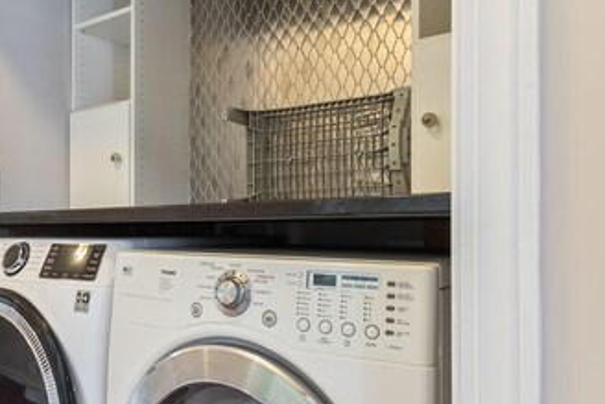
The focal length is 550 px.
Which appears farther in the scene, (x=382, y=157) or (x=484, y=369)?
(x=382, y=157)

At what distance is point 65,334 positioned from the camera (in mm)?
1112

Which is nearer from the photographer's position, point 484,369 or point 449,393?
point 484,369

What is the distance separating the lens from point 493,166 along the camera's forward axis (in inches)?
25.3

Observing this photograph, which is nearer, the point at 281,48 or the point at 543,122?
the point at 543,122

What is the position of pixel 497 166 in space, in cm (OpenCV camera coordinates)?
(20, -3, 64)

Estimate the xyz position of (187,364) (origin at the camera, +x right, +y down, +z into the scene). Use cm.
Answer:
(-20, 28, 92)

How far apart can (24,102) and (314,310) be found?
1438 millimetres

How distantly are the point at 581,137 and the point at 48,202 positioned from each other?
1.70 m

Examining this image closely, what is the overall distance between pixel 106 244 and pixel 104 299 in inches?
5.4

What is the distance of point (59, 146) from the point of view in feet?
6.19

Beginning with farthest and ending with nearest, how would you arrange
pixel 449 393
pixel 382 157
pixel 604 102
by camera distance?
1. pixel 382 157
2. pixel 449 393
3. pixel 604 102

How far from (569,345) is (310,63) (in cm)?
148

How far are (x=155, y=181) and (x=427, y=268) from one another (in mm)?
1351

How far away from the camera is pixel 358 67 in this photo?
184 centimetres

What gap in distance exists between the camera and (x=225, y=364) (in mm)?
882

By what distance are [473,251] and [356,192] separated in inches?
44.0

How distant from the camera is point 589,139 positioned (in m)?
0.63

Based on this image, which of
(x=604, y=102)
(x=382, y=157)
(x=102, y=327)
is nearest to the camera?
(x=604, y=102)

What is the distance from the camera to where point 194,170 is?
6.76 feet

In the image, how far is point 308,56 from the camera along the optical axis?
6.37ft

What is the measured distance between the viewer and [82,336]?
3.59 feet

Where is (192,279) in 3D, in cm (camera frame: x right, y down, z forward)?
(-20, 14, 97)
